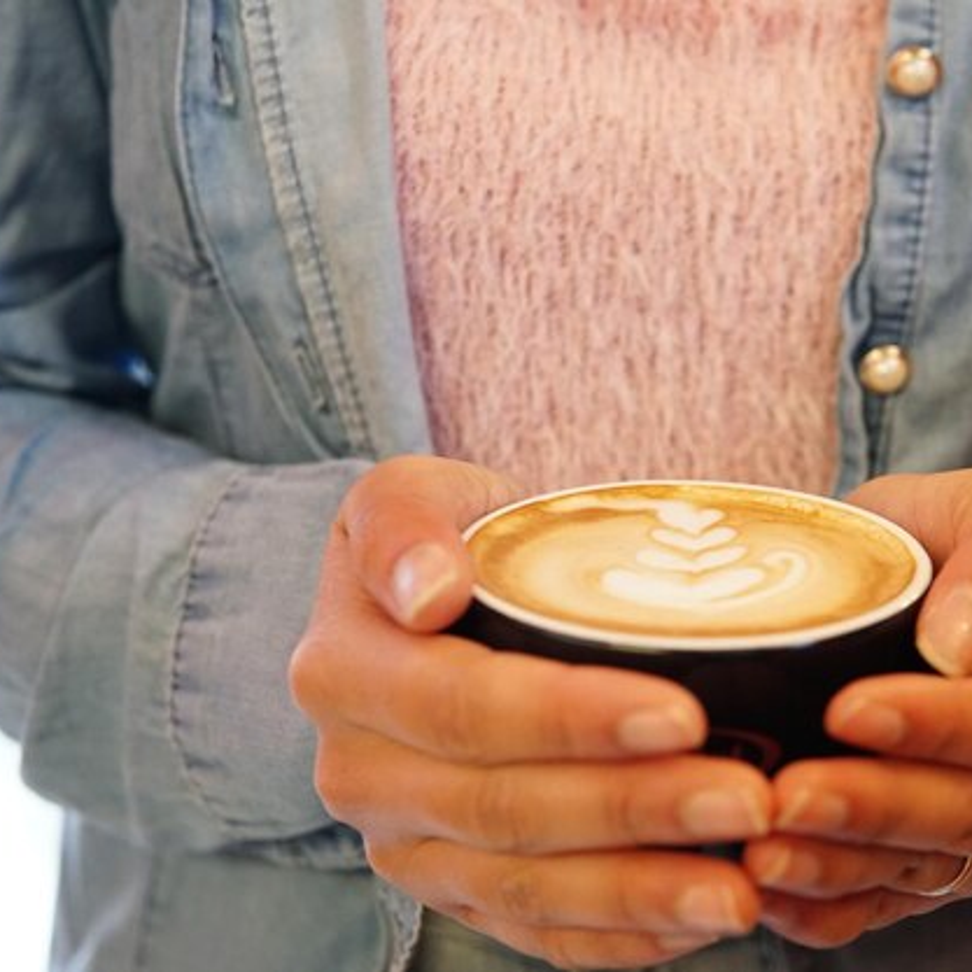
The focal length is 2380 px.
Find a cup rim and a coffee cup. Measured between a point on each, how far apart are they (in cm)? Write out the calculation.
Cup rim: pixel (709, 642), depth ≈ 49.5 cm
Coffee cup: pixel (707, 597), depth ≈ 52.7 cm
Gap in the image plane ≈ 0.8 cm
Depth gap = 52.7 − 49.5 = 3.2 cm
Total distance = √(gap in the image plane² + depth gap²) = √(0.8² + 3.2²) = 3.3 cm
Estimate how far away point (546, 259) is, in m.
0.69
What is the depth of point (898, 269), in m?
0.68
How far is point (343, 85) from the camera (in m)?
0.67
